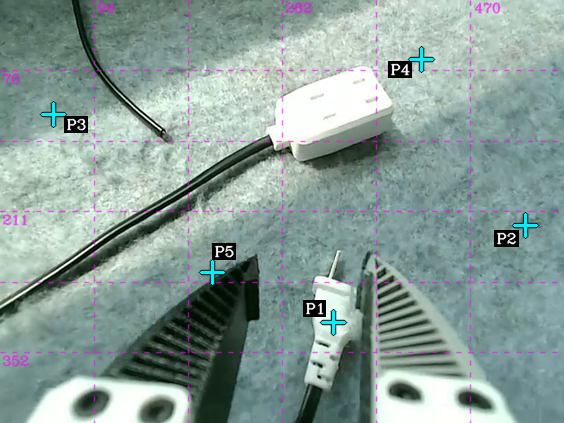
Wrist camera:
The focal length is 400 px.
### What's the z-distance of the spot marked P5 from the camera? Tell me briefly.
It's 6.4 inches away.

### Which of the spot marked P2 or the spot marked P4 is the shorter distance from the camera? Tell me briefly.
It looks like the spot marked P2 is nearer.

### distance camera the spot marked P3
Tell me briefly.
I'd estimate 7.6 inches.

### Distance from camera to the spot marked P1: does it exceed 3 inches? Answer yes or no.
yes

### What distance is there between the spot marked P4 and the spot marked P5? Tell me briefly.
Close to 6.7 inches.

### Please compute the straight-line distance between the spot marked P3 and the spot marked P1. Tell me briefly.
It's about 6.5 inches.

